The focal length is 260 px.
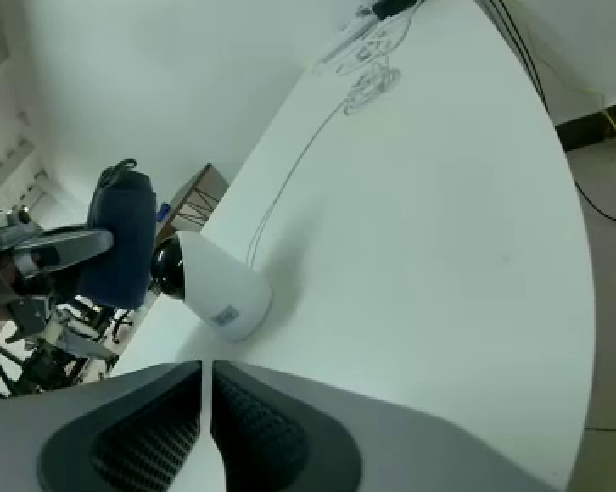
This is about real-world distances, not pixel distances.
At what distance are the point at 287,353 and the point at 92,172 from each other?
3137 millimetres

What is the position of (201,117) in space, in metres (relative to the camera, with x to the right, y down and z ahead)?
(-0.546, -0.717, 1.237)

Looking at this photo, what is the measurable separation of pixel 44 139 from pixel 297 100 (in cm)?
327.6

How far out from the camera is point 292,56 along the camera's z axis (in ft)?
2.885

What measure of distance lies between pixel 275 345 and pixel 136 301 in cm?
15.3

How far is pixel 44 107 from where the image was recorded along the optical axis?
4.449 ft

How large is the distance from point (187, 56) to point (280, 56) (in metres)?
0.458

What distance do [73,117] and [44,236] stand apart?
2.342 metres

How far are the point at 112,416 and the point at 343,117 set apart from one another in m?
0.437

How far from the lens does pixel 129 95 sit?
1.173 metres

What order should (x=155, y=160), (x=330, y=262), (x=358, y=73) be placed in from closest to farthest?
(x=330, y=262) < (x=358, y=73) < (x=155, y=160)

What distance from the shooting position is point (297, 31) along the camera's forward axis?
790 millimetres

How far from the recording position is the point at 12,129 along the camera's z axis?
1.527m

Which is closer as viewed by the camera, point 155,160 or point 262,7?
point 262,7

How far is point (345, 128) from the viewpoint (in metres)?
0.368

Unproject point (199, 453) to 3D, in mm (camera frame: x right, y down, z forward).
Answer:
(-73, 170, 162)

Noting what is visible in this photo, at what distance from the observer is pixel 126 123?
1.368 metres

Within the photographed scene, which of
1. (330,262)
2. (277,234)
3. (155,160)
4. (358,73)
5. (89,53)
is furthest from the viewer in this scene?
(155,160)

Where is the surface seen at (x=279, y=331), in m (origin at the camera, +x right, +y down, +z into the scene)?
(-0.022, 0.072, 0.213)

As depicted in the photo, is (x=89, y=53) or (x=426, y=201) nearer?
(x=426, y=201)

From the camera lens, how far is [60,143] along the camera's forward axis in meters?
1.790

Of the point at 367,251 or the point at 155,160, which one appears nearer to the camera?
the point at 367,251

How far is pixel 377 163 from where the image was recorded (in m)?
0.268
